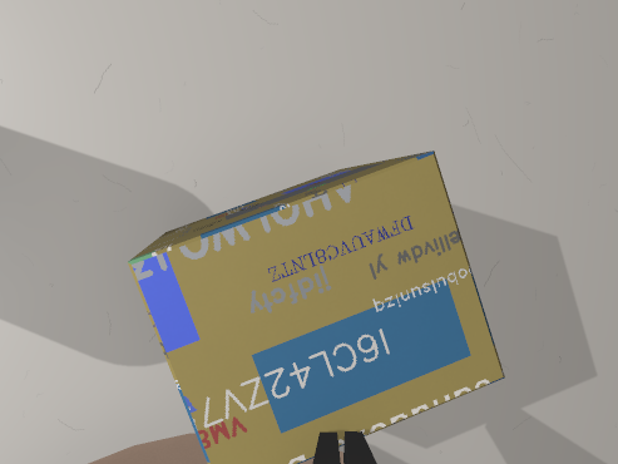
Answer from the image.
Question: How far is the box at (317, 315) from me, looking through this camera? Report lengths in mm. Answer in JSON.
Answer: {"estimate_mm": 125}

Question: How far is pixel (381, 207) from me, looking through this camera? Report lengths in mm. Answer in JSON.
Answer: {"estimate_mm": 126}

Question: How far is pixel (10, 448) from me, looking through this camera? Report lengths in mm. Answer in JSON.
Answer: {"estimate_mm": 206}

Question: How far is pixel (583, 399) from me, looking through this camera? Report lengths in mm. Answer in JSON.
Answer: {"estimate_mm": 252}

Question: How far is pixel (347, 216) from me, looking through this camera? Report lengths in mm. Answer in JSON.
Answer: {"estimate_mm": 124}

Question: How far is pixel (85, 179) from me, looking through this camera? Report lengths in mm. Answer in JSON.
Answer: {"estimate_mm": 205}

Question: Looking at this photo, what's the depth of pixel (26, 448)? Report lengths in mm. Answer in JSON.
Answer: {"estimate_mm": 208}

